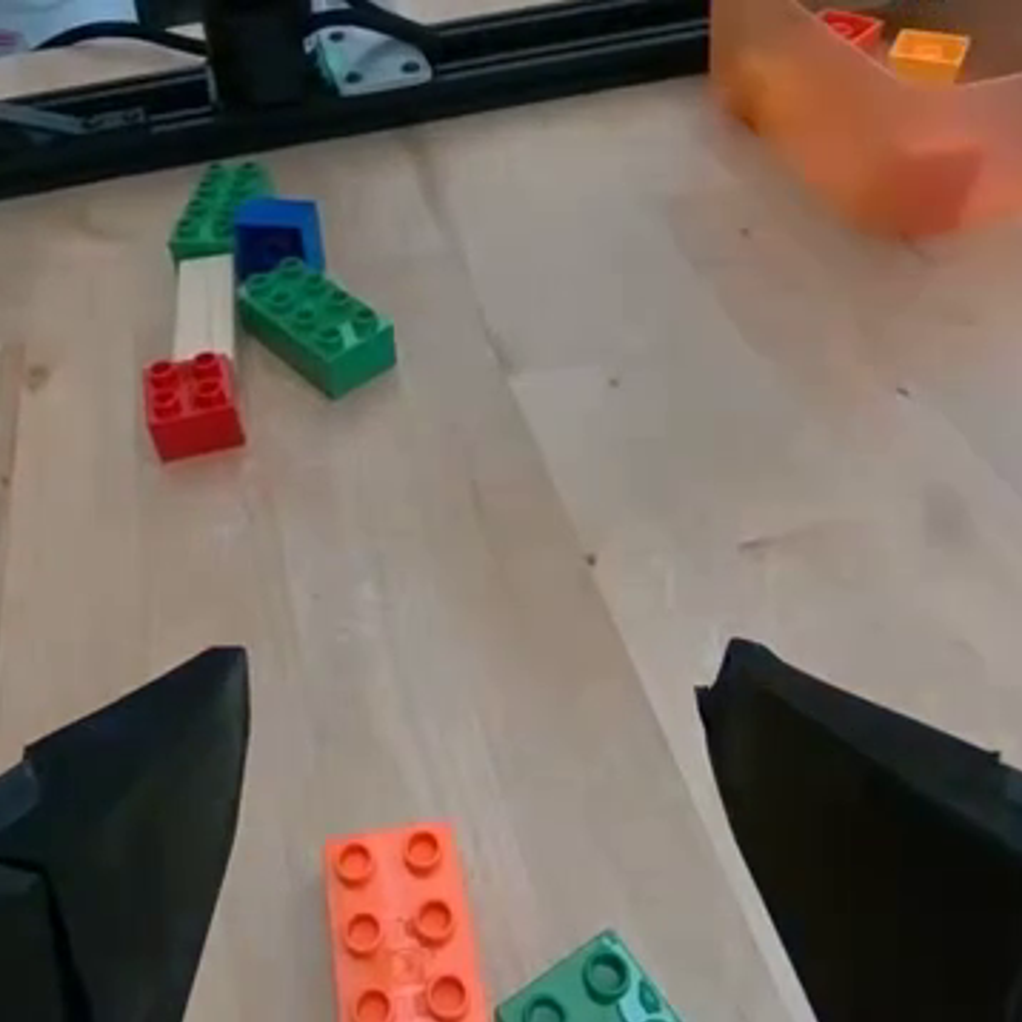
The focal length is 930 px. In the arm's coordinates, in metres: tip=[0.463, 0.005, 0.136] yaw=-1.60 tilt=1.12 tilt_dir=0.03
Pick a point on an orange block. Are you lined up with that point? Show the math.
Orange block: at (401, 920)
Spot straight below the gripper: (518, 991)
Error right in the image ≈ -0.024 m
Error up in the image ≈ 0.014 m
Image right, in the arm's axes = (cos(yaw), sin(yaw)) = (cos(-1.60), sin(-1.60)) = (-0.029, -1.000)
Image up, in the arm's axes = (-sin(yaw), cos(yaw)) = (1.000, -0.029)
Move = error right * image right + error up * image up = -0.024 * (-0.029, -1.000) + 0.014 * (1.000, -0.029) = (0.015, 0.024) m
Target = tip + move = (0.463, 0.005) + (0.015, 0.024) = (0.478, 0.029) m
Distance to move = sqrt(0.015^2 + 0.024^2) = 0.028 m
Lined up (within 0.02 m)? 0.028 >= 0.02, so no
